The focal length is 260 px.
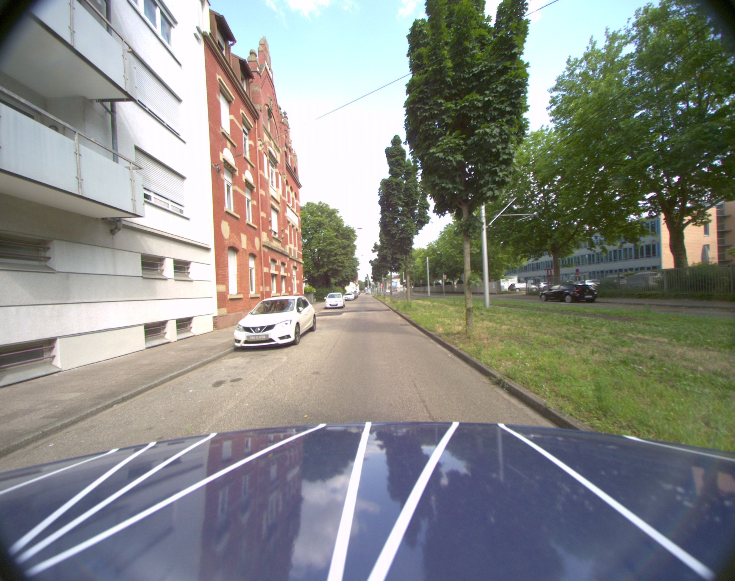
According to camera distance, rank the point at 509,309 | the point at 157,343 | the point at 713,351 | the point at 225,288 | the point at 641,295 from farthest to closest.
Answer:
the point at 641,295 > the point at 509,309 > the point at 225,288 > the point at 157,343 > the point at 713,351

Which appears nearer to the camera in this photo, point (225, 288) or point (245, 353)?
point (245, 353)

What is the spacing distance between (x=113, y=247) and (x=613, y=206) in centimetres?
3003

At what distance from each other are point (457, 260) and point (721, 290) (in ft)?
103

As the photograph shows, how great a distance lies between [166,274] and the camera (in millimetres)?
8429

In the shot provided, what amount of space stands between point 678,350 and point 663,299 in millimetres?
17016

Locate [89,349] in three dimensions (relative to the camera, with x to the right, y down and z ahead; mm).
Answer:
(-6517, 1302, 6015)

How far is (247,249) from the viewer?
46.8ft

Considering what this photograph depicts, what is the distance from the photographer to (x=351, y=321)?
14.1 m

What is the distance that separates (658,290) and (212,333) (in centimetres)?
2810

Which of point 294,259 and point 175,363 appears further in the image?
point 294,259

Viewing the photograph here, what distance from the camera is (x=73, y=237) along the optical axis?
19.0 feet

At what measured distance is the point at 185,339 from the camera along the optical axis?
9.26 m

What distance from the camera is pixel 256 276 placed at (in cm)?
1554

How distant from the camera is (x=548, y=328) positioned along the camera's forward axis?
27.9 ft

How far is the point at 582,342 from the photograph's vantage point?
21.5ft

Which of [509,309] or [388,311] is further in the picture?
[388,311]

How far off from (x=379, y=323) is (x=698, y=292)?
1989 centimetres

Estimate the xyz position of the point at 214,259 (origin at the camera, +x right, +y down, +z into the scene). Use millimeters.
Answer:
(-6683, -1488, 11196)

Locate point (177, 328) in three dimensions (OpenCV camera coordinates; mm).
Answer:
(-6637, 1202, 8938)

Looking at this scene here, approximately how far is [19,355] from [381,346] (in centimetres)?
760

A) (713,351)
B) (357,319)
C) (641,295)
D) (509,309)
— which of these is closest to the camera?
(713,351)

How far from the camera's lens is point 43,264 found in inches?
208
